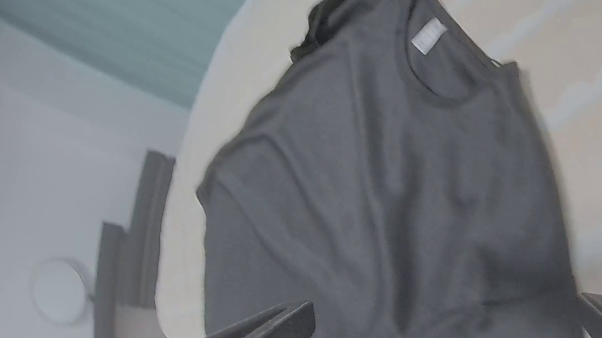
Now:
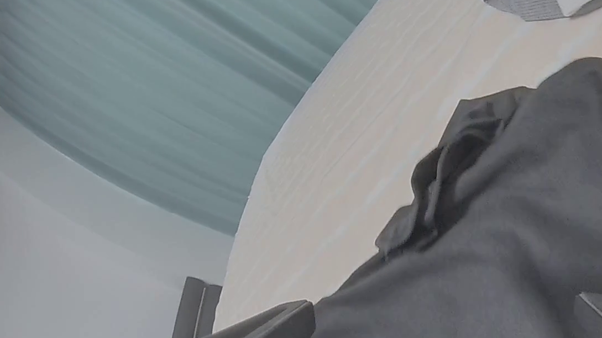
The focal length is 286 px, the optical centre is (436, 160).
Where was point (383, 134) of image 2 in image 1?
[315, 1]
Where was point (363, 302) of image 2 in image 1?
[279, 93]
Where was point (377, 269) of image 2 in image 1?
[289, 71]
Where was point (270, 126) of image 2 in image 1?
[236, 2]
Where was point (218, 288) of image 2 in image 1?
[173, 159]
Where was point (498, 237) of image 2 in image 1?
[342, 44]
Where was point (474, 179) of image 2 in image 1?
[338, 16]
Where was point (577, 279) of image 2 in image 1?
[362, 57]
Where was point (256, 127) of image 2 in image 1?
[222, 2]
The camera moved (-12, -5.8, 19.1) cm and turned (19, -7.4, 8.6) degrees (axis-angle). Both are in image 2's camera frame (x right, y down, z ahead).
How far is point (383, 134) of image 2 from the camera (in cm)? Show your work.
In image 1: (315, 1)
Lens distortion: too large to triangulate
Estimated depth ≈ 37.9 cm
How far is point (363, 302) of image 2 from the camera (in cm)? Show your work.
In image 1: (279, 93)
Lens distortion: too large to triangulate
Estimated depth ≈ 23.8 cm
